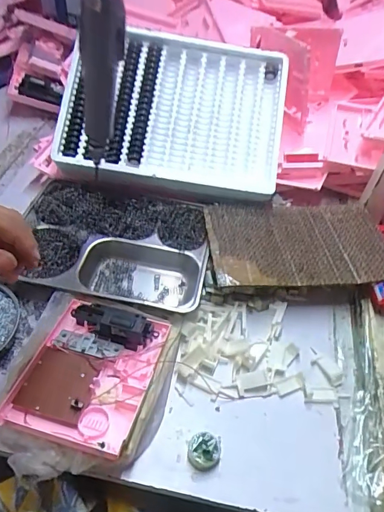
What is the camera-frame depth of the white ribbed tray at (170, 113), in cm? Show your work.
Edges: (63, 95), (282, 131)
Real size across the line of sight ≈ 35.4 cm
Size in the image = sqrt((282 - 63)^2 + (131 - 95)^2) = 222 px
Focal length ≈ 410 px
Distance from the camera = focal length * real size / size in the image = 410 * 35.4 / 222 = 65.4 cm
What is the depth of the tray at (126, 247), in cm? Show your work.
Edges: (28, 215), (208, 250)
Real size across the line of sight ≈ 26.8 cm
Size in the image = sqrt((208 - 28)^2 + (250 - 215)^2) = 183 px
Distance from the camera = focal length * real size / size in the image = 410 * 26.8 / 183 = 60.0 cm
